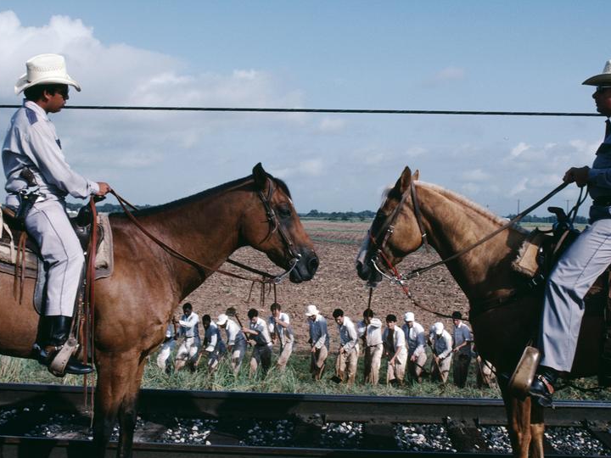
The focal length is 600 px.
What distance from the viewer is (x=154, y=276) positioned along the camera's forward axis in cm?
557

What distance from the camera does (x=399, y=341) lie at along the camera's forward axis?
12.7m

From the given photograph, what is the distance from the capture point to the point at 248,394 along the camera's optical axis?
7277 mm

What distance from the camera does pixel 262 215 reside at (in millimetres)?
5683

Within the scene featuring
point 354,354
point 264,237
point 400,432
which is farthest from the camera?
point 354,354

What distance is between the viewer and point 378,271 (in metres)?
5.65

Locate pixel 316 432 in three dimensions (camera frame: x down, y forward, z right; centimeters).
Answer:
(227, 668, 13)

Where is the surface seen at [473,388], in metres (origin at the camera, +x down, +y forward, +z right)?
(2.80, 10.42, 2.94)

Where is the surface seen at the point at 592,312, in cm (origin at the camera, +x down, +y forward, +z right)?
(71, 502, 243)

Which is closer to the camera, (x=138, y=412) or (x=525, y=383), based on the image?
(x=525, y=383)

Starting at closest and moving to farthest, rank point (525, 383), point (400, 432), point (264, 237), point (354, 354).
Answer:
point (525, 383) < point (264, 237) < point (400, 432) < point (354, 354)

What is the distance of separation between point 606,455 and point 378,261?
9.60 feet

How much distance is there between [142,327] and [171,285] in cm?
53

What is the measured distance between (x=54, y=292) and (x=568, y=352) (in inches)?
169

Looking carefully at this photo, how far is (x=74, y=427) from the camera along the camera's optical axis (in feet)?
22.7

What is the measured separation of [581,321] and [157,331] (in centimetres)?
370

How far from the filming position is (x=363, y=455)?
5.64 metres

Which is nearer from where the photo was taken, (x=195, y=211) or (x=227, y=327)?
(x=195, y=211)

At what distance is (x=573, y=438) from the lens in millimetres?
6597

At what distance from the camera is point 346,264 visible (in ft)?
127

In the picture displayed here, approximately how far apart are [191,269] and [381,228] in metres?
1.86

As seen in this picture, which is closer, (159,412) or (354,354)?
(159,412)

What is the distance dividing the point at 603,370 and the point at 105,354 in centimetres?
430
